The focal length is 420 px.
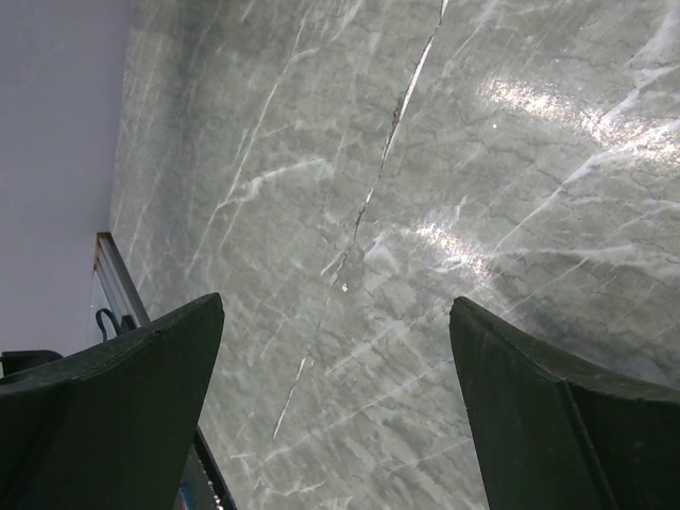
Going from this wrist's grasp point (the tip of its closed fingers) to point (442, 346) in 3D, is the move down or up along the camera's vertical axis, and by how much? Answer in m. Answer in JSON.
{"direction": "down", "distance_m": 0.026}

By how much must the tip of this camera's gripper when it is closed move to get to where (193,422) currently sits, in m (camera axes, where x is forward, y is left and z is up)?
(-0.027, 0.040, -0.031)

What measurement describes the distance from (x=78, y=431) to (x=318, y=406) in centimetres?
21.2

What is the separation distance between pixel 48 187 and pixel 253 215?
477 millimetres

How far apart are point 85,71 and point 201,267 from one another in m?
0.37

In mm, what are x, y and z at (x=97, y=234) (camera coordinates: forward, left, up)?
(695, 420, 31)

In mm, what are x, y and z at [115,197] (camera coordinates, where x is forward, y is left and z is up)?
(627, 352, 84)

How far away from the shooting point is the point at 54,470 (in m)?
0.07

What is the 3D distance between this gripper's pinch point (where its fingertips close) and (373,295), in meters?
0.08

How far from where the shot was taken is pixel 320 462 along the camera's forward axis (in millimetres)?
272

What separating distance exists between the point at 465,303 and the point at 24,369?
49.5 centimetres

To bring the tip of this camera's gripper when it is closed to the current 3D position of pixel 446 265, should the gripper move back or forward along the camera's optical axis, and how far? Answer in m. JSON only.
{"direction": "forward", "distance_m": 0.044}

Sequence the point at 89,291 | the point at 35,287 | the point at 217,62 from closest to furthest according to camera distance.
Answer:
the point at 217,62, the point at 35,287, the point at 89,291

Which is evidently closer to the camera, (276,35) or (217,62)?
(276,35)

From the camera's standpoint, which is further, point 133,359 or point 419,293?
point 419,293

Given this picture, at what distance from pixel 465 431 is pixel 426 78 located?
0.541 feet

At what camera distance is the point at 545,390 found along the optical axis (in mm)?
74

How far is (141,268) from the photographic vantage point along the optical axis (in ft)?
1.77

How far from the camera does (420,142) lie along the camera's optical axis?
201 mm

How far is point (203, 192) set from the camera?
0.39m

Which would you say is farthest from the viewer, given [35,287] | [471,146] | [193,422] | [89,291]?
[89,291]

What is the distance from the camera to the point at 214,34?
1.178ft

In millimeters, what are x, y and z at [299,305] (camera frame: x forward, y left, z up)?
(281, 33, -35)

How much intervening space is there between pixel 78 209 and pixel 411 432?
2.154 feet

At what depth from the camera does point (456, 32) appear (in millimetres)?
184

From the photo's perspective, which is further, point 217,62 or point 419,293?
point 217,62

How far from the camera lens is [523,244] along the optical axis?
0.17 m
